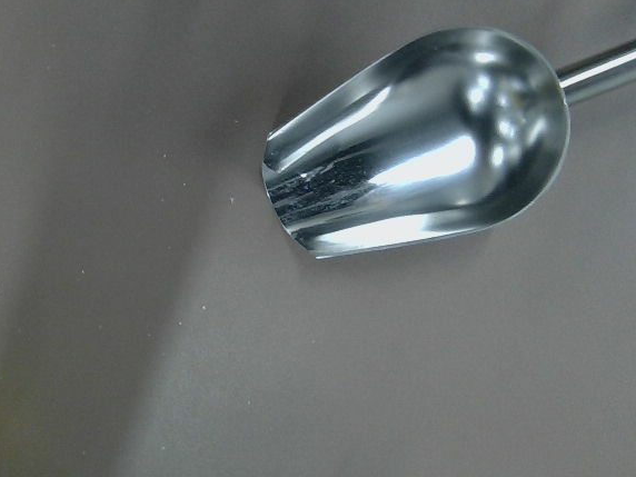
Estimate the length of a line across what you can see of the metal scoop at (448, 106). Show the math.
Physical size ≈ 9.7 cm
Endpoints: (435, 33), (470, 231)
Size in pixels = sqrt((470 - 435)^2 + (231 - 33)^2) = 201 px
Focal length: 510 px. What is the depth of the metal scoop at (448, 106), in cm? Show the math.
Distance from the camera = focal length * physical size / size in pixels = 510 * 9.7 / 201 = 24.6 cm
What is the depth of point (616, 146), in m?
0.280
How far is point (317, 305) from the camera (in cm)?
28.8
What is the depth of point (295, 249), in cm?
28.6
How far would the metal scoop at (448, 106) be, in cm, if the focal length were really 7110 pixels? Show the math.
Distance from the camera = focal length * physical size / size in pixels = 7110 * 9.7 / 201 = 343.1 cm
